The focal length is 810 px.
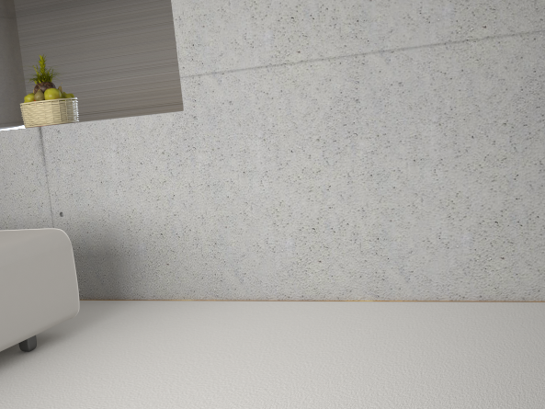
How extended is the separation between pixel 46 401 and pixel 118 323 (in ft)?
3.44

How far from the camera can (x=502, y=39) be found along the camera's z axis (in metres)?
3.57

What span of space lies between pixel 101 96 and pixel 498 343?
6.89 metres

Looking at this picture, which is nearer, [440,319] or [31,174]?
[440,319]

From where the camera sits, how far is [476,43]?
3.61m

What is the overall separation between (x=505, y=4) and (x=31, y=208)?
2825mm

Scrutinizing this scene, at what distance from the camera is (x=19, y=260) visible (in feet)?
11.5

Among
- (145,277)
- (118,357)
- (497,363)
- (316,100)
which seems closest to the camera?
(497,363)

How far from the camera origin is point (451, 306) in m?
3.74

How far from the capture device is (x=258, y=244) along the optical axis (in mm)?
4178

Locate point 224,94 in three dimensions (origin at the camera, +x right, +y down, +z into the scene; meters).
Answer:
(-0.24, -0.56, 4.12)

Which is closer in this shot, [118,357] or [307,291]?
[118,357]

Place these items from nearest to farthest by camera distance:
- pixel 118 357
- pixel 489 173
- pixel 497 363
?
pixel 497 363 < pixel 118 357 < pixel 489 173

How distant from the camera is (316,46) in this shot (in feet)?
12.8

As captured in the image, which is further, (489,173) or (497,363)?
(489,173)

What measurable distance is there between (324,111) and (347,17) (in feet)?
1.49

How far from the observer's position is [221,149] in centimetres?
417

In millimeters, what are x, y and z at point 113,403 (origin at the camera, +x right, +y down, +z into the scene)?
(-573, 714, 2924)

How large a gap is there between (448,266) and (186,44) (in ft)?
5.63

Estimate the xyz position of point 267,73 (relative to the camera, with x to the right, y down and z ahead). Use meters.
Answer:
(-0.02, -0.65, 4.01)

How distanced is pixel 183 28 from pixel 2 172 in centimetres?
147

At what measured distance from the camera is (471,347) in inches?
124

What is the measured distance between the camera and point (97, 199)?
4512 mm
